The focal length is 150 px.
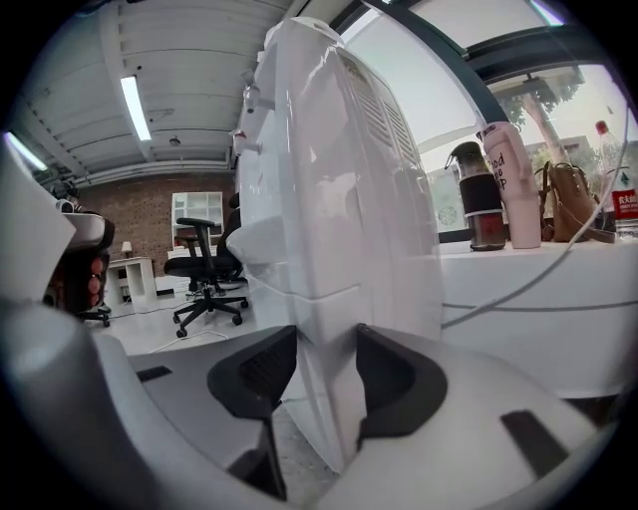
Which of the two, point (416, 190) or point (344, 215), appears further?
point (416, 190)

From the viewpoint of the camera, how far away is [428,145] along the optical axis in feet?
1.558

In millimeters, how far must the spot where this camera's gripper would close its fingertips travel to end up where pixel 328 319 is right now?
20

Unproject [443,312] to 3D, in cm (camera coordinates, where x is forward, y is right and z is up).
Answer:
(24.6, 24.4, -12.2)

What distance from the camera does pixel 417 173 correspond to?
0.173 metres

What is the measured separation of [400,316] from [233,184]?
3.828 meters

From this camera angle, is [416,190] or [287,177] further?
[416,190]

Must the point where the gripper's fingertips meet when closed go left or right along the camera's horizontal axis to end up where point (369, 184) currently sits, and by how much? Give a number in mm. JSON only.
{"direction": "right", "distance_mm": 46}

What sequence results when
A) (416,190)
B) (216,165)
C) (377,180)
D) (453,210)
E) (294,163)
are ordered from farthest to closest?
(216,165) > (453,210) > (416,190) > (377,180) > (294,163)

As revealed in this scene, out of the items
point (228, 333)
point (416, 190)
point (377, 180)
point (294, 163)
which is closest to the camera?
point (294, 163)

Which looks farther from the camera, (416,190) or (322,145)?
(416,190)

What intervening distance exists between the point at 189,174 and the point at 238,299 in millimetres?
3131

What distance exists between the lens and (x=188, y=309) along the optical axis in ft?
3.097

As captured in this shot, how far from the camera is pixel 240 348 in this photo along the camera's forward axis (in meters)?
0.064

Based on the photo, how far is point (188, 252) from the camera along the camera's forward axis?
2.037 metres

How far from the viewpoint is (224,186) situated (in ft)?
9.264

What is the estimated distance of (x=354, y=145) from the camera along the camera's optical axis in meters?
0.112

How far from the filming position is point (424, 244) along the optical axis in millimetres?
159

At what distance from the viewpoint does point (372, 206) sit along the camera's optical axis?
0.117m

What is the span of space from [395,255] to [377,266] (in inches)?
1.05

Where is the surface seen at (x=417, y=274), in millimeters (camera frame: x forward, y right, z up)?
(147, 102, -24)

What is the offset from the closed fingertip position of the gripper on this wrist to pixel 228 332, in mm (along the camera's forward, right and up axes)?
(718, -605, -470)

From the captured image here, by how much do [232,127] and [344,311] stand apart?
341.7 centimetres

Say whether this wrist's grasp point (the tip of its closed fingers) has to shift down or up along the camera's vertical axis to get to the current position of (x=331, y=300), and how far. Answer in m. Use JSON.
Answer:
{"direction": "up", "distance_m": 0.022}

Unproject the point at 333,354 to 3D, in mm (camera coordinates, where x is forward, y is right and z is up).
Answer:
(93, 8, -71)

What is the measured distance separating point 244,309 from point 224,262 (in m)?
0.516

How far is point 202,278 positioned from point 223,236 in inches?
19.16
